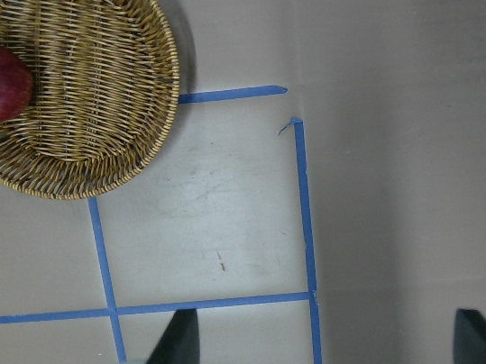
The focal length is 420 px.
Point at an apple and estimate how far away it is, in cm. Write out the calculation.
Pixel: (11, 73)
Endpoints: (12, 53), (12, 118)
Span in pixels = 118 - 53 = 65 px
True span ~ 6.1 cm
Depth = focal length * true span / span in pixels = 420 * 6.1 / 65 = 39.4 cm
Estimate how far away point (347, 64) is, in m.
0.437
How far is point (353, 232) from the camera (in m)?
0.471
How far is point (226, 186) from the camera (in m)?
0.462
